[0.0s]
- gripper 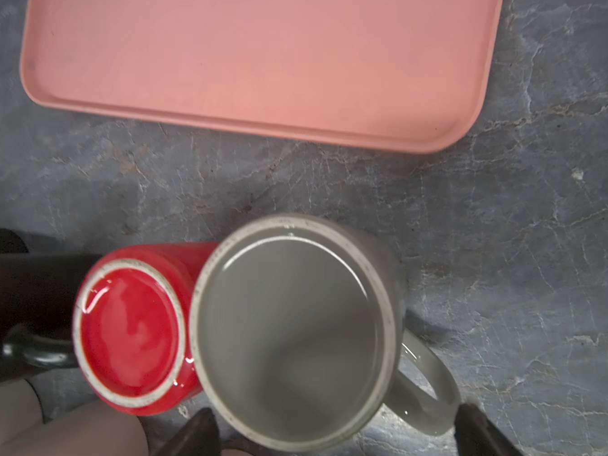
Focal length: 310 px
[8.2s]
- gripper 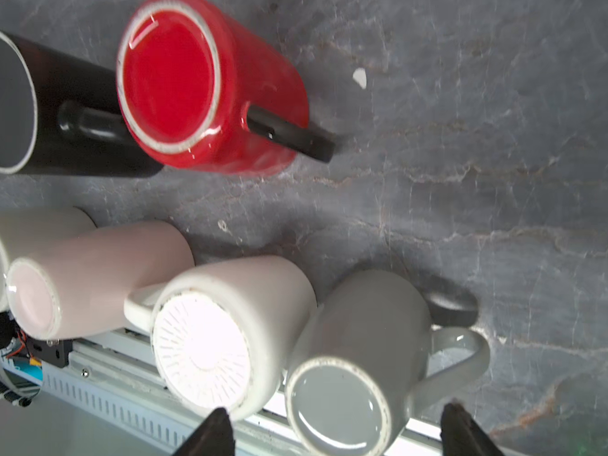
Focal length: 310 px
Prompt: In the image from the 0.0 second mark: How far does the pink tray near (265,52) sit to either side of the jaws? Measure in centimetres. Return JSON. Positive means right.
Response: {"right_cm": -4.8}

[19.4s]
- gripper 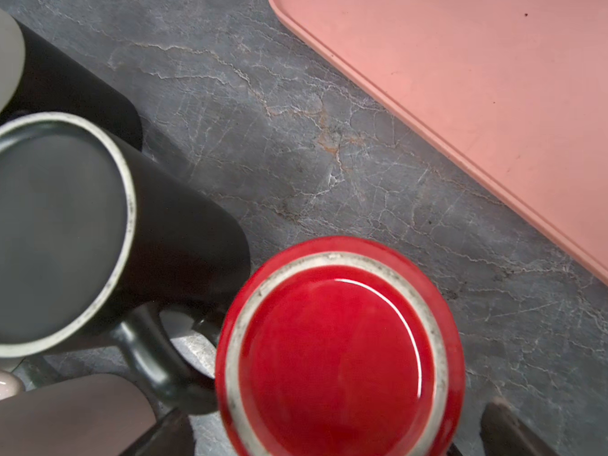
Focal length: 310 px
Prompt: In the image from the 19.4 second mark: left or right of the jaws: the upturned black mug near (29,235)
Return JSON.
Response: {"value": "left"}

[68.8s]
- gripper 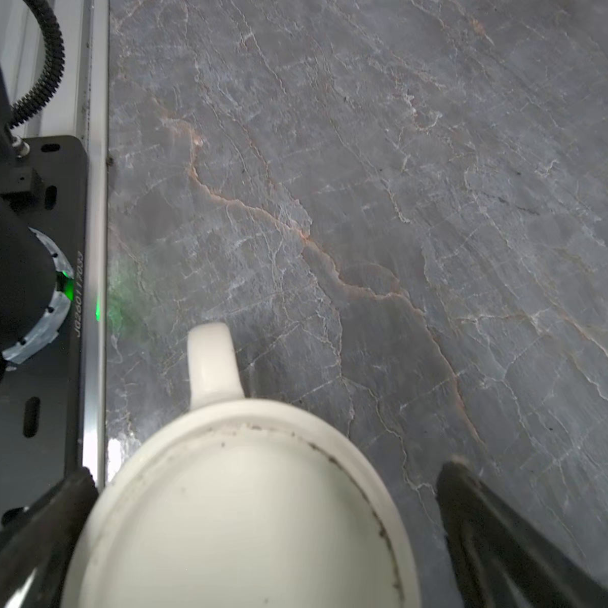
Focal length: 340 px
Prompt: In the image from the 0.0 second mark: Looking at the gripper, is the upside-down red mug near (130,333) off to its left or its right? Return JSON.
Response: {"value": "left"}

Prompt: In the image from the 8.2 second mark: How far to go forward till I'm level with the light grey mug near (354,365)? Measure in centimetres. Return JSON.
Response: {"value_cm": 3.8}

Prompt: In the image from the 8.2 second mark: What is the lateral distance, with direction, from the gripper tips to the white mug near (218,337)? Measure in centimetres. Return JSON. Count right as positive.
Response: {"right_cm": -6.6}

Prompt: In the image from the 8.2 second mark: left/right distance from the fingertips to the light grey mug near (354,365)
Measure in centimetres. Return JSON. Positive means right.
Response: {"right_cm": 1.0}

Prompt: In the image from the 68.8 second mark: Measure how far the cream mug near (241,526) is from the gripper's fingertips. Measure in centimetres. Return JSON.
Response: {"value_cm": 1.6}

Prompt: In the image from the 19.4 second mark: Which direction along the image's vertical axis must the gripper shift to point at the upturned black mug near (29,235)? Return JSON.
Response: {"value": "up"}

